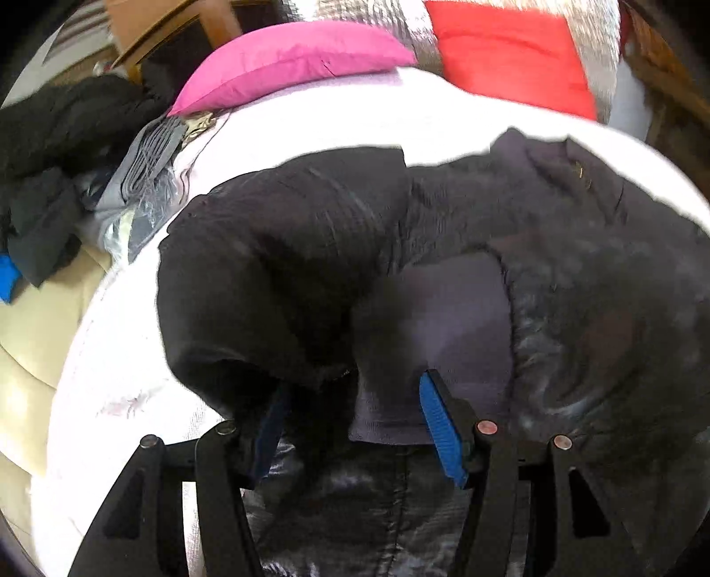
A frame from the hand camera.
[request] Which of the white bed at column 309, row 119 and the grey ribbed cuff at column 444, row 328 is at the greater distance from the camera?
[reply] white bed
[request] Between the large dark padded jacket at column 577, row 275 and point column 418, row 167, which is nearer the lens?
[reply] large dark padded jacket at column 577, row 275
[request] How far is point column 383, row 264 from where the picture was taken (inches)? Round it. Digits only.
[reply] 6
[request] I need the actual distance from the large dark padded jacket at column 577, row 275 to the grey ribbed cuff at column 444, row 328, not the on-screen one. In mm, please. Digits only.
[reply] 100
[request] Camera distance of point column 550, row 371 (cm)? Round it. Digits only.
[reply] 11
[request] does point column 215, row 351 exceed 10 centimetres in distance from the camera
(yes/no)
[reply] no
